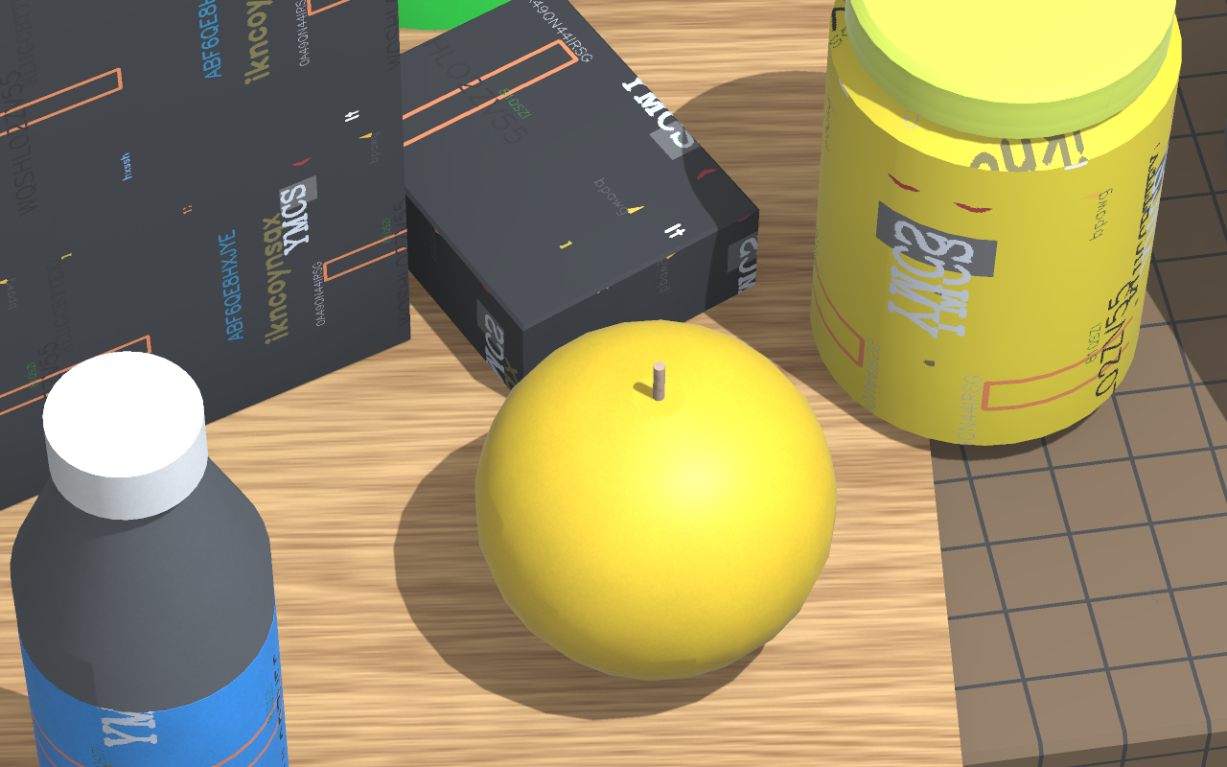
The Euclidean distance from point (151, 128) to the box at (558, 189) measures 125 millimeters.
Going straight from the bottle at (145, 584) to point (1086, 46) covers 235 millimeters.
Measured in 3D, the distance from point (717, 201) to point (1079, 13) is 120 millimeters.
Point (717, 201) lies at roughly 1054 millimeters from the camera.
